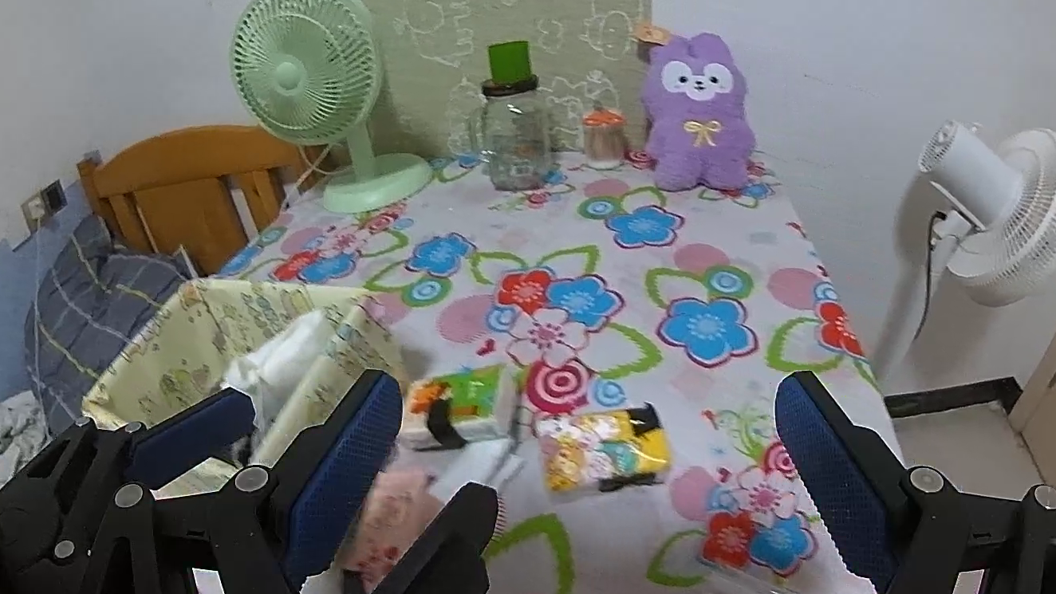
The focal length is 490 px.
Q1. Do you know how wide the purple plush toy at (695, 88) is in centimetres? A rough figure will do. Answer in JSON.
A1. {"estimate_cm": 12}

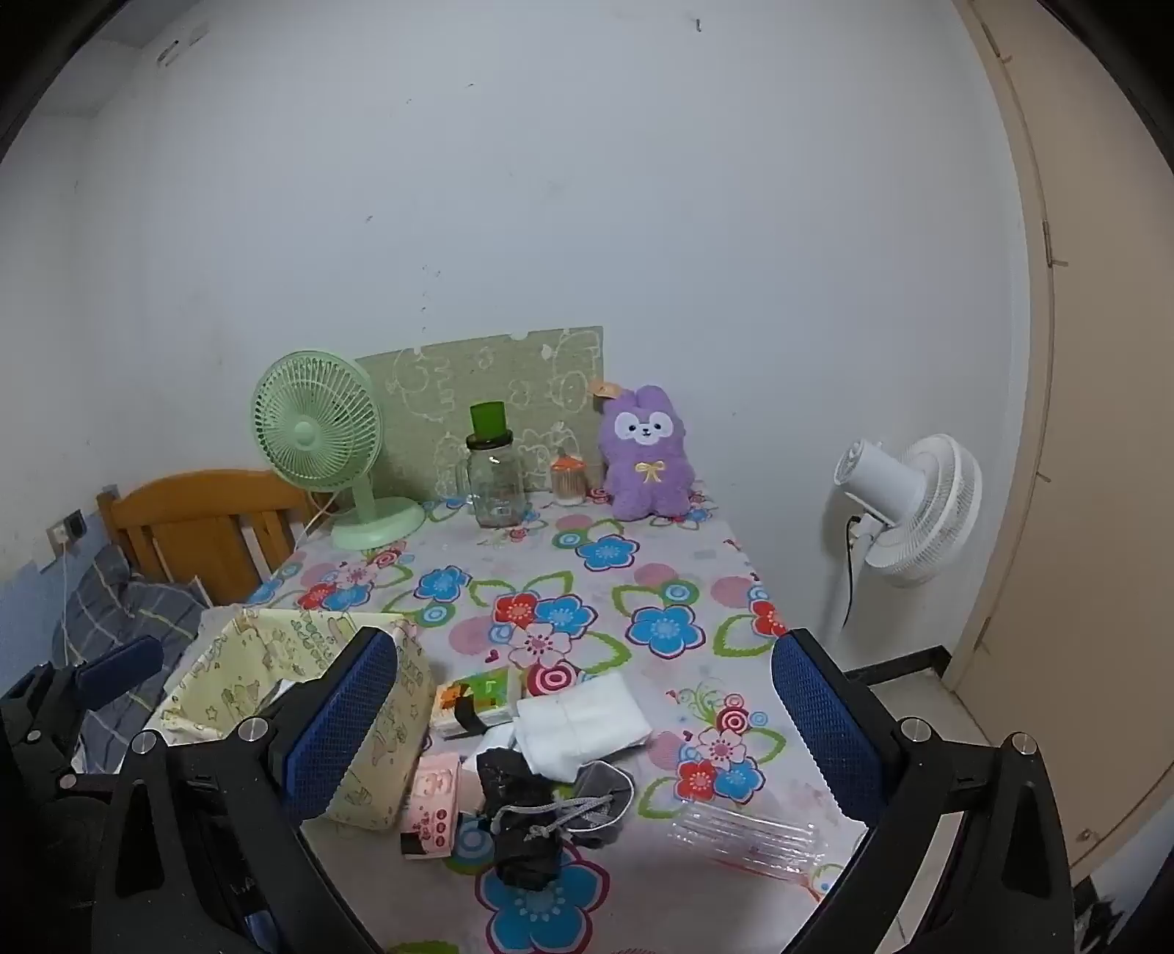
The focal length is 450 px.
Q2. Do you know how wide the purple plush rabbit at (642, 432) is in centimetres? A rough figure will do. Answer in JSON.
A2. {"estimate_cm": 12}

